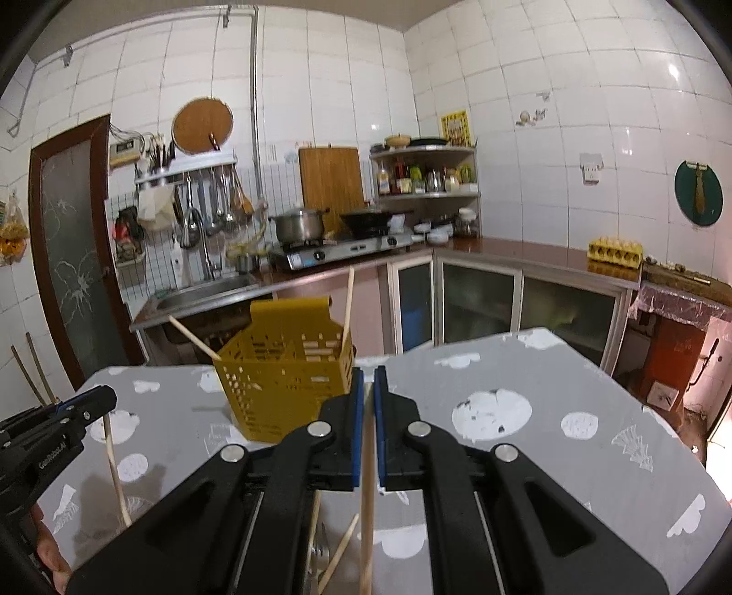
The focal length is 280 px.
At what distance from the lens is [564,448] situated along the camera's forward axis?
0.237 meters

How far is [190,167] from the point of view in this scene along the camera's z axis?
1154 millimetres

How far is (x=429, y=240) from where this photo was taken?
1.680 m

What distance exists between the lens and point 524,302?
116.5 cm

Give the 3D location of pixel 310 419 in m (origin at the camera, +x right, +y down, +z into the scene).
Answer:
(-0.063, 0.133, 0.293)

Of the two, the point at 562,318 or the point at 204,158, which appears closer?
the point at 562,318

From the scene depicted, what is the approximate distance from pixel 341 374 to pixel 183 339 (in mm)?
1039

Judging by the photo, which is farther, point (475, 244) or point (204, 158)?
point (475, 244)

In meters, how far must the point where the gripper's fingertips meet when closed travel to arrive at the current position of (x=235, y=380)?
0.223

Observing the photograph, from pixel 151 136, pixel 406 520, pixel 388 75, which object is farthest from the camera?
pixel 388 75

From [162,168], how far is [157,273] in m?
0.574

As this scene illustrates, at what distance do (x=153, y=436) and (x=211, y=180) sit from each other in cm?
140.0

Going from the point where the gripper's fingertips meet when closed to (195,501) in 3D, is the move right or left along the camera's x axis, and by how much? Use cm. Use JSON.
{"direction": "left", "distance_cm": 4.0}

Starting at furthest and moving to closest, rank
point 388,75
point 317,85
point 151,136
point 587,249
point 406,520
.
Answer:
point 388,75, point 317,85, point 587,249, point 151,136, point 406,520

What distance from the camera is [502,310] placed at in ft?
4.203

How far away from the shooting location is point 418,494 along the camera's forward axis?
0.762 feet

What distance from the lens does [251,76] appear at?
122.5 cm

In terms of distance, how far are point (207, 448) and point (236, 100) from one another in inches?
69.95

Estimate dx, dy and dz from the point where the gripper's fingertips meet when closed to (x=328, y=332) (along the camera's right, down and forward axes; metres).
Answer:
(-0.048, 0.001, 0.209)

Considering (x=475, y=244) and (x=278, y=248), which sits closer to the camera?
(x=278, y=248)

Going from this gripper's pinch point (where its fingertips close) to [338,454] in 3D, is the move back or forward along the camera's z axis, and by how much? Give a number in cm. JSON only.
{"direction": "back", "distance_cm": 6.2}

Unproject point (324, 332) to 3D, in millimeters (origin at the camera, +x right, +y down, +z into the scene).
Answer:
(-51, 39, 339)

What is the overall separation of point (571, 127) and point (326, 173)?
156.2 cm

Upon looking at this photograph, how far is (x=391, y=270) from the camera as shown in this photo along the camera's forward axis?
140.9cm

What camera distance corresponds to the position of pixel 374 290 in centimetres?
145.2

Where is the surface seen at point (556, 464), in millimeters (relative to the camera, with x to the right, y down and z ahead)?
(211, 182, 221)

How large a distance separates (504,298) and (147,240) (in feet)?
6.223
